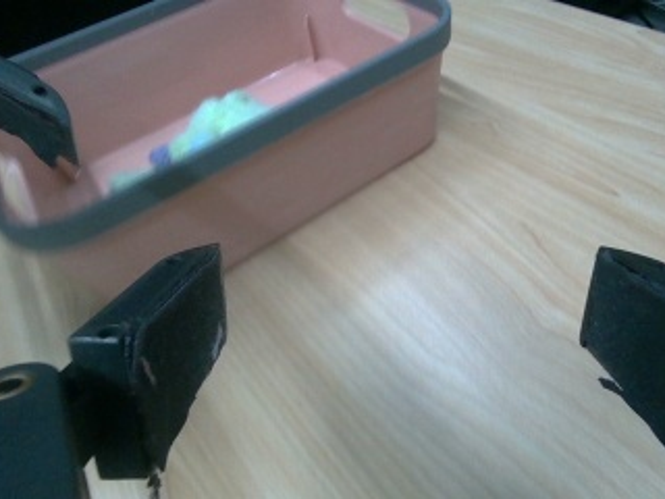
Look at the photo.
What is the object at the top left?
It is a pink plastic bin with a grey rim.
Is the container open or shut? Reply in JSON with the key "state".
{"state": "open"}
Report the depth value at the bin near (x=335, y=115). In mm, please. Number only.
243
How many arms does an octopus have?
Eight arms
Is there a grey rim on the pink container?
Yes, the pink container has a grey rim.
How much distance separates the camera from the surface at (x=408, y=161) (mm)? Number only.
312
I want to know how far the surface at (x=597, y=75) is from the camera. In mm, please. Number only.
337
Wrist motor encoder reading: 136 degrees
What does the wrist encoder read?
The wrist encoder reads 136 degrees.
What's the camera's distance to the surface at (x=90, y=40) (mm)? Number only.
323
